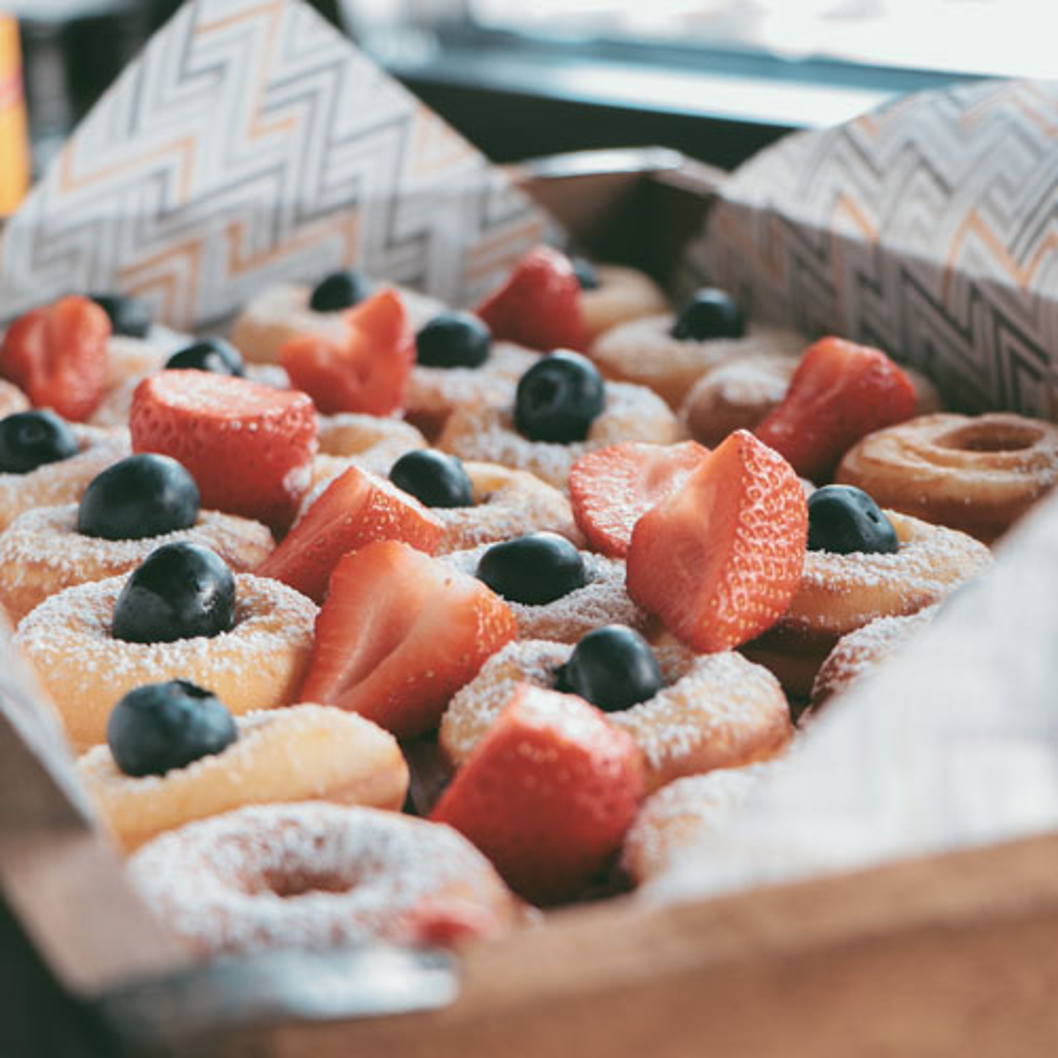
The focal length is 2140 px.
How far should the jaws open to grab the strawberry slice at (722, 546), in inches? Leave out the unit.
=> 1.0
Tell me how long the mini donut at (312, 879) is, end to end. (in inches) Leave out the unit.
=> 1.7
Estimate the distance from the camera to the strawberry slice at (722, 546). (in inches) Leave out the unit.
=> 12.3
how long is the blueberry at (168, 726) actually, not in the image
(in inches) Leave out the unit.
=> 0.6
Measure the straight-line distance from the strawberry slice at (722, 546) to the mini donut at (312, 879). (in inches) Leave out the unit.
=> 3.3
